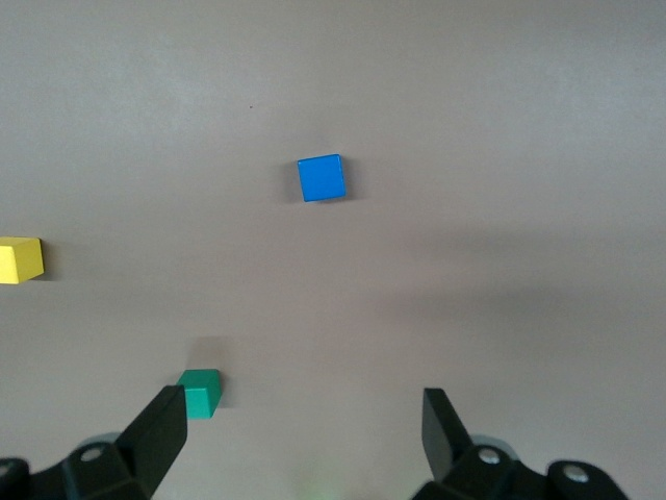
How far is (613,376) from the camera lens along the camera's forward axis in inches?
23.36

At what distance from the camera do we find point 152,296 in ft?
1.849

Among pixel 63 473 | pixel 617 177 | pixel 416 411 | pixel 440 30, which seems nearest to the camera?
pixel 63 473

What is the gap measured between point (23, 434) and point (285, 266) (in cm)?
49.8

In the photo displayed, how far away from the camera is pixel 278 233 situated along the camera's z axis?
0.540 m

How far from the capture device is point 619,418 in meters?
0.611

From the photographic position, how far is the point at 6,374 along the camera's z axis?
23.38 inches

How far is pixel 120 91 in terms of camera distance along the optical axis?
0.494 m

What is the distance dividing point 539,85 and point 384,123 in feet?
0.641

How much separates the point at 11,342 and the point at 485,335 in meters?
0.687

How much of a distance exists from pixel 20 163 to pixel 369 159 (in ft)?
1.481

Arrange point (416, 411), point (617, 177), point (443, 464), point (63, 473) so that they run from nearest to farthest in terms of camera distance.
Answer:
point (63, 473) → point (443, 464) → point (617, 177) → point (416, 411)

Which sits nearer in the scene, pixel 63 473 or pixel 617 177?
pixel 63 473

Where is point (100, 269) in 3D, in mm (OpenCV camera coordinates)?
(-325, 24, 553)

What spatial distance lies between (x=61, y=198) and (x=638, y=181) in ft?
2.487

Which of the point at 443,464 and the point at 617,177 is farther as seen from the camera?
the point at 617,177

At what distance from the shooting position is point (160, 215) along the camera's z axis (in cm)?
53.4

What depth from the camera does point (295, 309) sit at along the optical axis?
0.569 meters

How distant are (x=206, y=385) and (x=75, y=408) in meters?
0.233

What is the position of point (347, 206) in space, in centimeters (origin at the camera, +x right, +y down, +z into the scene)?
(1.5, -5.9, 53.1)

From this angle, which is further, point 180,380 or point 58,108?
point 180,380

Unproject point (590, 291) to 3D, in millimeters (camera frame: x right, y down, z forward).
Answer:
(357, 55, 560)

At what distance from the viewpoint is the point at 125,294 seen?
0.563m
